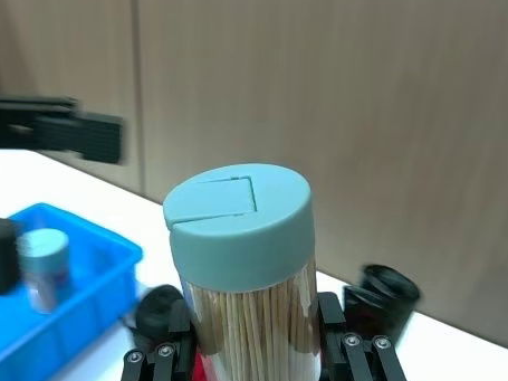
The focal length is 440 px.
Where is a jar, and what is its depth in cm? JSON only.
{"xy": [239, 219], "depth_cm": 11.7}
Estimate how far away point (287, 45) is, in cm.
49.1
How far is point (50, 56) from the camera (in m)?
0.708
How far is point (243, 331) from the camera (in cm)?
12.6
